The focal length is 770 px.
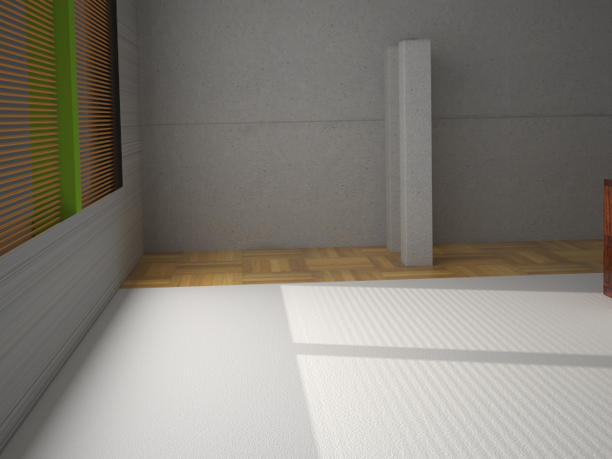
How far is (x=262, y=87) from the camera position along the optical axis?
6.44m

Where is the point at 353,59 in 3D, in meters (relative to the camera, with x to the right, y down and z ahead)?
(0.40, -1.45, 6.47)

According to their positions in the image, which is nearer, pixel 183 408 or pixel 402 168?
pixel 183 408

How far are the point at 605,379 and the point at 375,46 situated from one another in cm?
388

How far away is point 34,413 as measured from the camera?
3.04 meters

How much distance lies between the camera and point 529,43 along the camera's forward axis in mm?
6576

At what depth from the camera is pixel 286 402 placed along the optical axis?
123 inches

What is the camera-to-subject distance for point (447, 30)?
256 inches

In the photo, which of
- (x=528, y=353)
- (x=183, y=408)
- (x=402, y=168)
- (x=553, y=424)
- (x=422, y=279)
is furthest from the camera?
(x=402, y=168)

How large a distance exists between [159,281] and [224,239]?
1.26m

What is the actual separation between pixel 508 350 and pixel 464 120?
10.8 ft

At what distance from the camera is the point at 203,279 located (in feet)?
17.9

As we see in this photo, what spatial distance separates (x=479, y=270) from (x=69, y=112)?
315cm

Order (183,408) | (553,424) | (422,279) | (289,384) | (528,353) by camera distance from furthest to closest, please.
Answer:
(422,279)
(528,353)
(289,384)
(183,408)
(553,424)

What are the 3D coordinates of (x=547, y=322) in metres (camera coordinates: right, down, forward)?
(1.29, 0.50, 4.22)

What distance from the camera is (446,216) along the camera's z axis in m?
6.74

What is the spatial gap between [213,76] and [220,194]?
3.28 ft

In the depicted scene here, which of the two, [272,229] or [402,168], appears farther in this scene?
[272,229]

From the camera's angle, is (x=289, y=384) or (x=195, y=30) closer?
(x=289, y=384)

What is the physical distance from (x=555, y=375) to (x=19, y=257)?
2276 millimetres

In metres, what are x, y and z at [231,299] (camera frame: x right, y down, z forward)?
(-0.47, 0.43, 4.85)

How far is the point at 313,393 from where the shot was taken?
3.22 meters

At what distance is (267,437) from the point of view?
9.17ft
